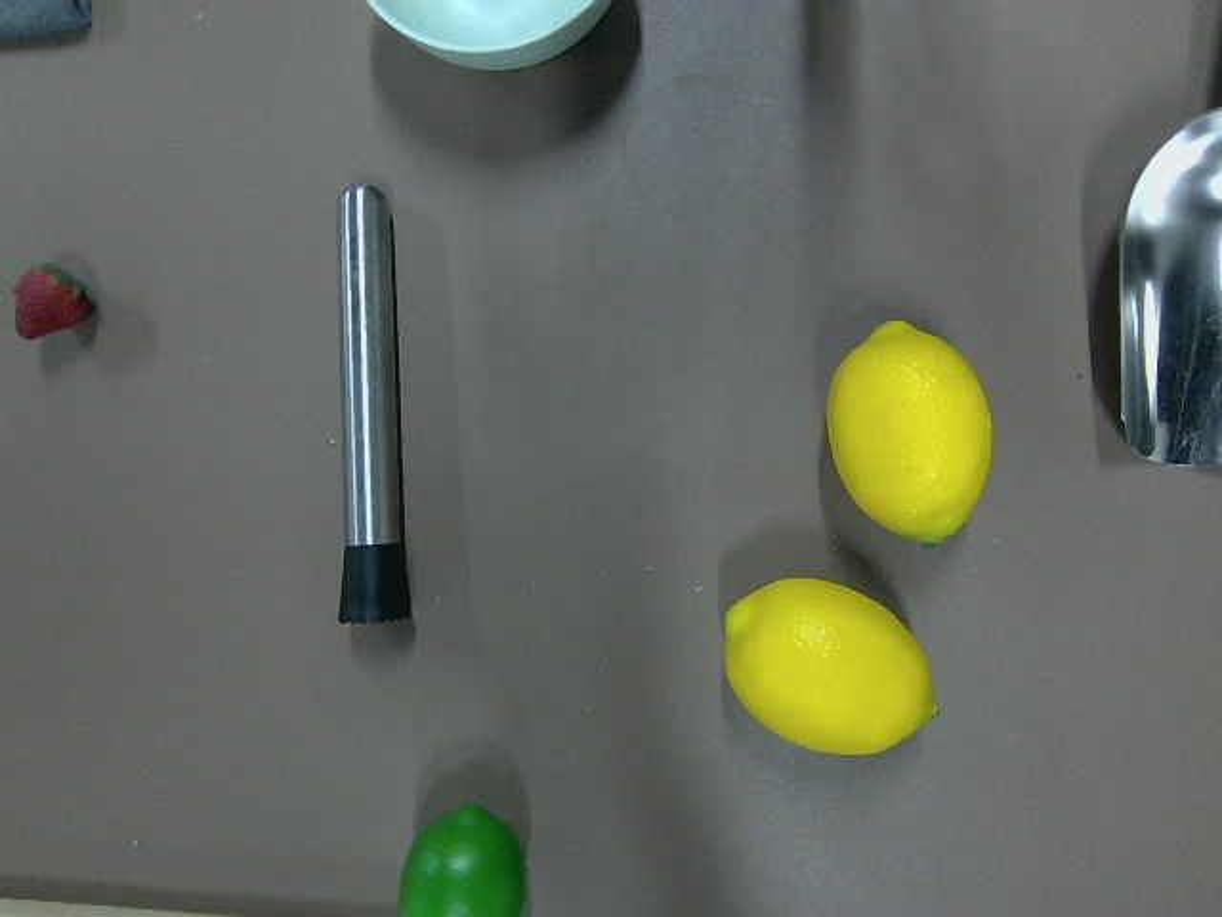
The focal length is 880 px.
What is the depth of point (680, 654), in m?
0.406
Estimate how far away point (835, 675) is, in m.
0.341
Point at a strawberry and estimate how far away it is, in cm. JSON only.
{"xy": [50, 302], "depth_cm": 42.2}
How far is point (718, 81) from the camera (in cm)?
42.3
